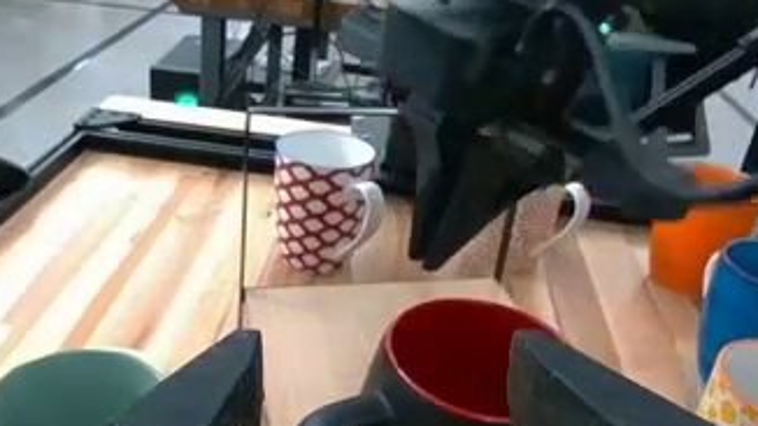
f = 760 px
Camera depth of the red-and-white patterned mug near (331,201) relative to the teal-green mug near (47,410): farther.
Shifting the handle near (356,415) onto where the red-and-white patterned mug near (331,201) is means going, along the camera's axes, 0.9 cm to the left, 9.9 cm up and 32.2 cm forward.
compared to the handle near (356,415), the teal-green mug near (47,410) is more to the left in this shot.
Toward the teal-green mug near (47,410), the red-and-white patterned mug near (331,201) must move in the image in this vertical direction: down.
